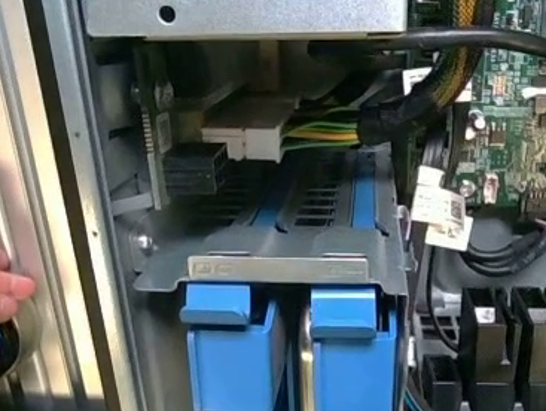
Input: What's the distance from my viewpoint to the disk at x=354, y=376 in cm? A rough figure will do.
Output: 15 centimeters, roughly.
Input: The disk at x=354, y=376 is how far from the drive cage at x=267, y=267 in cm? A rough figure will do.
Output: roughly 4 centimeters
Input: Tell me the distance from the viewpoint to the drive cage at x=267, y=267. In cm, please. A rough figure will do.
Output: About 14 centimeters from the camera.
